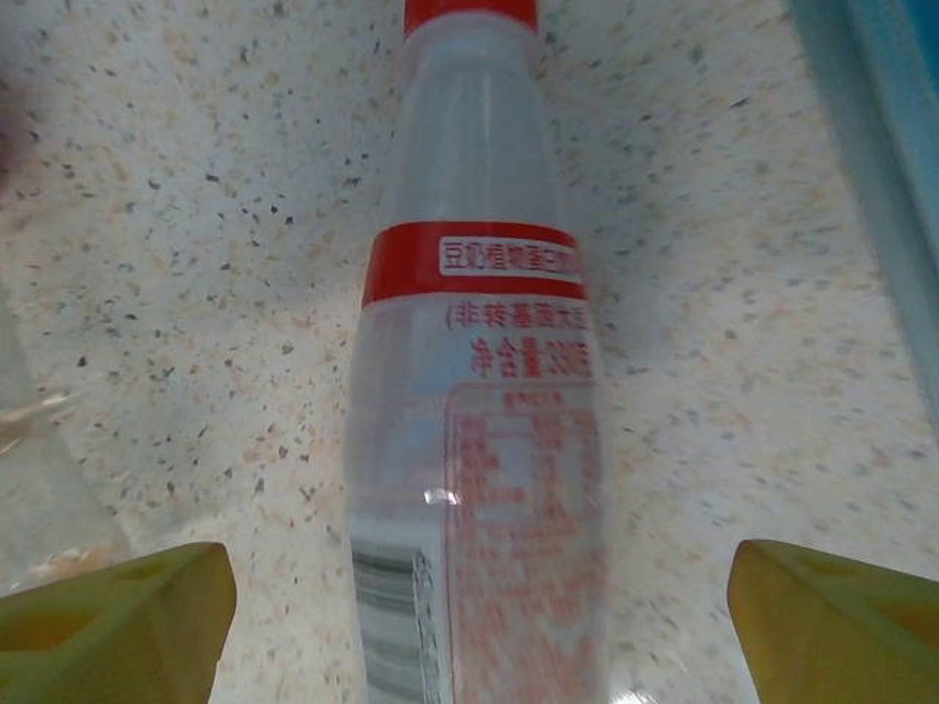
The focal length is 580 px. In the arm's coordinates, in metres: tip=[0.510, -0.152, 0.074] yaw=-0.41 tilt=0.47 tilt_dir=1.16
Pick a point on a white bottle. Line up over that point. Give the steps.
White bottle: pixel (474, 453)
Where the gripper would land: (480, 571)
Error right in the picture: about -0.001 m
Error up in the picture: about 0.019 m
Picture right, in the arm's axes = (cos(yaw), sin(yaw)) = (cos(-0.41), sin(-0.41)) = (0.917, -0.399)
Picture up, in the arm's axes = (-sin(yaw), cos(yaw)) = (0.399, 0.917)
Move = error right * picture right + error up * picture up = -0.001 * (0.917, -0.399) + 0.019 * (0.399, 0.917) = (0.007, 0.018) m
New position = tip + move = (0.510, -0.152) + (0.007, 0.018) = (0.517, -0.134) m
Distance to move = sqrt(0.007^2 + 0.018^2) = 0.019 m
Lined up before the move (within 0.02 m)? 0.019 < 0.02, so yes
